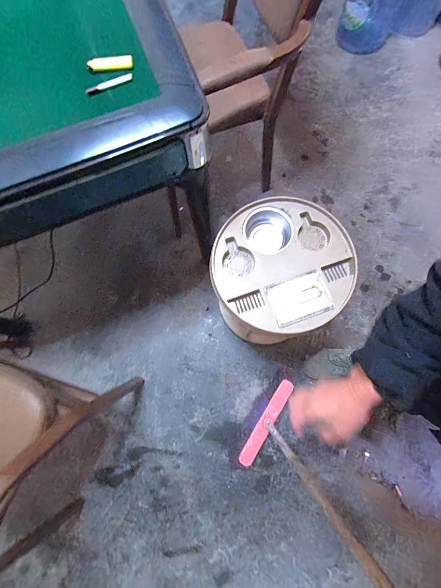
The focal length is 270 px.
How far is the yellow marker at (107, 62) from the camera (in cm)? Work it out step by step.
Edges: (87, 66), (133, 61)
Real size across the view: about 8.4 cm
Size in pixels = sqrt((133 - 87)^2 + (66 - 61)^2) = 46 px
Distance = focal length * real size / size in pixels = 270 * 8.4 / 46 = 49.3 cm
